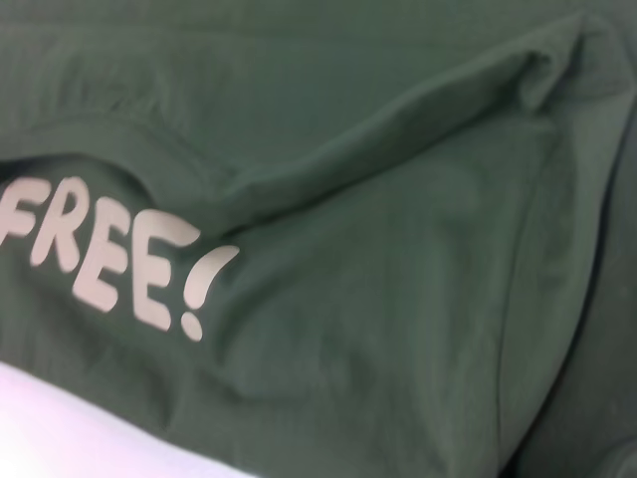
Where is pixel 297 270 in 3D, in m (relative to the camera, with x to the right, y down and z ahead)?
(-0.012, 0.013, 0.255)

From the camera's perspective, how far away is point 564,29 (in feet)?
0.77

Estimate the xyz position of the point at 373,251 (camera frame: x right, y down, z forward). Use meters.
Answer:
(0.020, 0.004, 0.244)

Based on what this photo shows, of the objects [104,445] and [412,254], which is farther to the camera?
[104,445]

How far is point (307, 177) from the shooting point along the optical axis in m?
0.23

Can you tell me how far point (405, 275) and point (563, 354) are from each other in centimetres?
6.2

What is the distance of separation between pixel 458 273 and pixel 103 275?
0.595ft

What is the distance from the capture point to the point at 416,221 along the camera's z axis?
9.39 inches

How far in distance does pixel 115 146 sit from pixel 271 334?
14.4 cm

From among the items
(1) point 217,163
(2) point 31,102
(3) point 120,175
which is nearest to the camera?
(1) point 217,163

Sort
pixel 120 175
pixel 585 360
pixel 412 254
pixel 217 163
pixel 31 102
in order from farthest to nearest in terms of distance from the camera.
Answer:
pixel 31 102
pixel 120 175
pixel 217 163
pixel 412 254
pixel 585 360

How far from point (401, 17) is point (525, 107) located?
0.08 meters

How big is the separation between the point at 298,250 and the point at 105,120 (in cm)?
15.4

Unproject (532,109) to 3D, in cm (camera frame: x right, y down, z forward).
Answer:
(7.8, -5.0, 22.9)

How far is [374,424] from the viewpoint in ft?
0.74

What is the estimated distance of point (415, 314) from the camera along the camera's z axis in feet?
0.75

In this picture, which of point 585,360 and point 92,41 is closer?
point 585,360

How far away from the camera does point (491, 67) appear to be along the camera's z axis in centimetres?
21.9

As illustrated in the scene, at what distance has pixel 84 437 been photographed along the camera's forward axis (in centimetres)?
28.5

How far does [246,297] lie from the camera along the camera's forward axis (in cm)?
26.1

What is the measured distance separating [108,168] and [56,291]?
0.07 meters

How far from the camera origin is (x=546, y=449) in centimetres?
20.6
